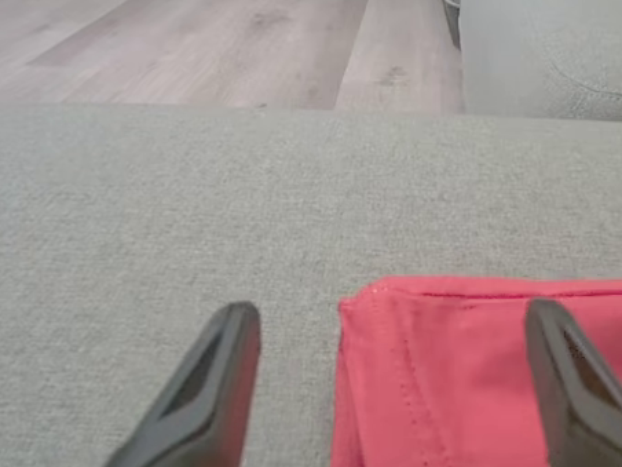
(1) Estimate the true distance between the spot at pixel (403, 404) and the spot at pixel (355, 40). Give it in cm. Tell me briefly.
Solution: My estimate is 173.1 cm.
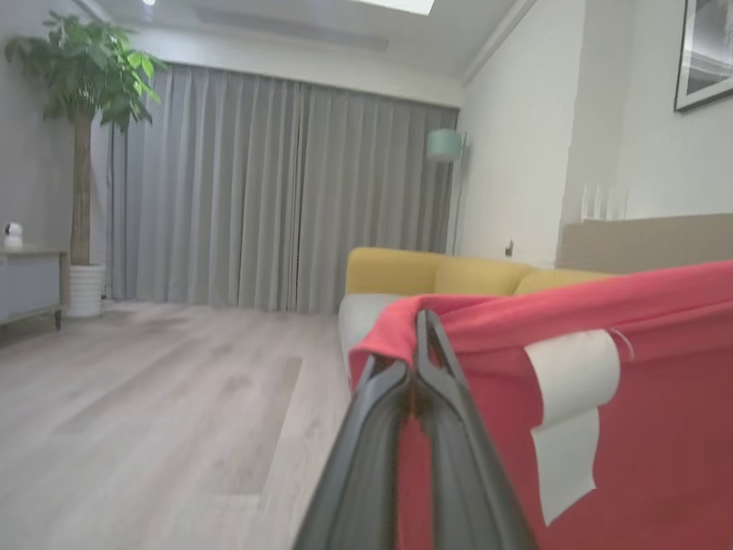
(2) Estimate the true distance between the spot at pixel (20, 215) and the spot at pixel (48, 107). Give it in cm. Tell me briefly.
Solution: My estimate is 70.3 cm.
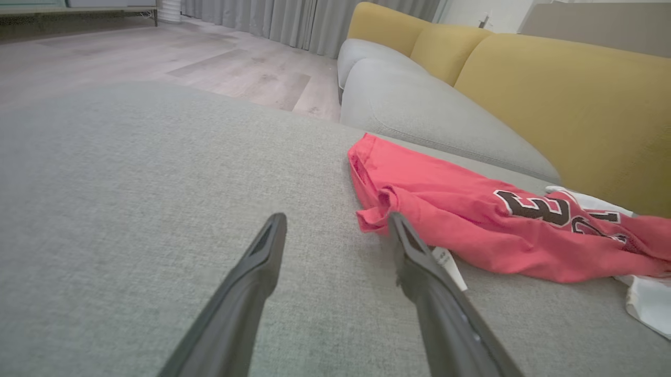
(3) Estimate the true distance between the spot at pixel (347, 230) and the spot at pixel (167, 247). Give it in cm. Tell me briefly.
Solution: My estimate is 11.5 cm.
